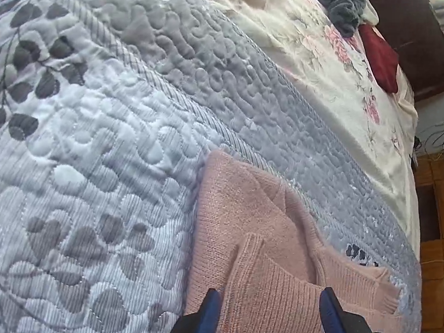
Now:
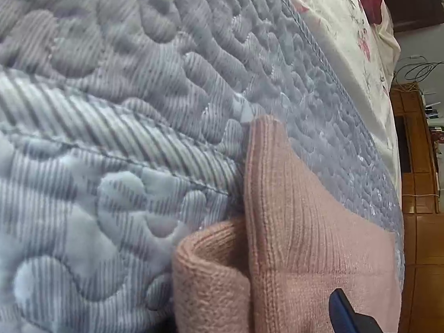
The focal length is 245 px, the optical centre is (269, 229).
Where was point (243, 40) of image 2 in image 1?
[252, 95]
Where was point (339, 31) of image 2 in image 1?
[339, 96]
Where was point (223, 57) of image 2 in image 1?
[241, 101]
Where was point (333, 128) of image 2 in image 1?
[323, 158]
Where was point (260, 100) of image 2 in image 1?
[261, 124]
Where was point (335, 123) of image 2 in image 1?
[324, 155]
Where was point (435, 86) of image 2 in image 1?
out of view
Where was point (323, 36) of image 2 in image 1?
[313, 97]
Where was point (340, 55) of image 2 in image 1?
[329, 111]
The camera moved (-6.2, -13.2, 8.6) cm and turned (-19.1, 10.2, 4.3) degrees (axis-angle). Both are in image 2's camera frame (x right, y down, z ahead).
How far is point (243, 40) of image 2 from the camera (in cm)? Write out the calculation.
In image 1: (252, 95)
Lens distortion: too large to triangulate
Depth by eye ≈ 10.6 cm
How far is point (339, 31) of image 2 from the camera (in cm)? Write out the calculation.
In image 1: (339, 96)
Lens distortion: too large to triangulate
Depth by eye ≈ 28.6 cm
